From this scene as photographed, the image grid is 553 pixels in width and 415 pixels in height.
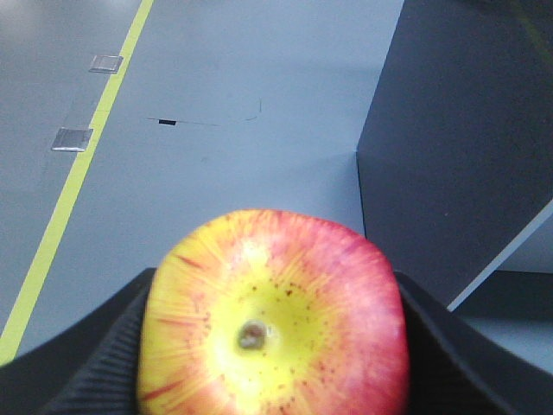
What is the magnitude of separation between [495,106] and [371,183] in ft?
2.249

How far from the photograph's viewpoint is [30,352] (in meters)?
0.091

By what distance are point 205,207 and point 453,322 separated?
1.321 meters

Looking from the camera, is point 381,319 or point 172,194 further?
point 172,194

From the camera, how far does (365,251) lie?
113 mm

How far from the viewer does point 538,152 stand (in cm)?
55.6

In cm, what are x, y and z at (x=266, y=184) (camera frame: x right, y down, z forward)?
(-3.2, -3.6, 147.0)

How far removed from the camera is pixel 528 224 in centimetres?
57.3

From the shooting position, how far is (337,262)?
0.356 ft

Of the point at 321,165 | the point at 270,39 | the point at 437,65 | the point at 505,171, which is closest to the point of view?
the point at 505,171

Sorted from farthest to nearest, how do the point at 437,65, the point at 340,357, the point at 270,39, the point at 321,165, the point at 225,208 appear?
the point at 270,39
the point at 321,165
the point at 225,208
the point at 437,65
the point at 340,357

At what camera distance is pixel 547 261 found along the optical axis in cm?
127.5

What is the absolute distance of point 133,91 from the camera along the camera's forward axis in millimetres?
1720

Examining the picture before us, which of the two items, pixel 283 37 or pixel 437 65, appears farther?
pixel 283 37

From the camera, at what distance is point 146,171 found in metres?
1.472

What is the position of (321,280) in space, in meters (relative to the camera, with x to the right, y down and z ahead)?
(0.011, 0.021, 0.106)

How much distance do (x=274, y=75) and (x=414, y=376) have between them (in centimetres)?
182.0

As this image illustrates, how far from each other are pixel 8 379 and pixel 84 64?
6.468ft

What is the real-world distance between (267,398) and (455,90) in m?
0.810

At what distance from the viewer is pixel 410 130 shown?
1.020 meters

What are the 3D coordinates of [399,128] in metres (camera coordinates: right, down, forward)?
(0.319, -0.172, 1.102)

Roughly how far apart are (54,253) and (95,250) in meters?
0.117

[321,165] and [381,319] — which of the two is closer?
[381,319]
